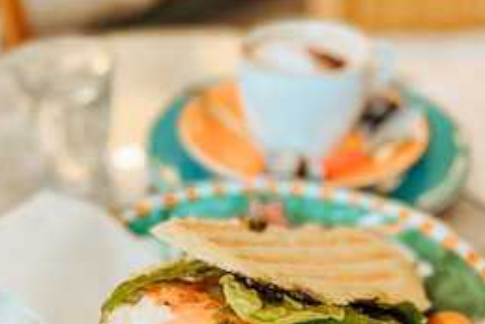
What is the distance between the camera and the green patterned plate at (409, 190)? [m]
I'd estimate 0.770 m.
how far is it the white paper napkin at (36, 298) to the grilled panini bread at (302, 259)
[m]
Best guess: 0.127 m.
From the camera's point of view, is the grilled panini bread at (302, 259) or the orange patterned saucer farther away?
The orange patterned saucer is further away.
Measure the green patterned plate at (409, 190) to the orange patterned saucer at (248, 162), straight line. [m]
~0.092 m
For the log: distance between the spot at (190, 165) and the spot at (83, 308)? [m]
Around 0.152 m.
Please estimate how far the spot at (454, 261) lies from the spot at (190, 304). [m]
Roughly 0.163 m in a straight line.
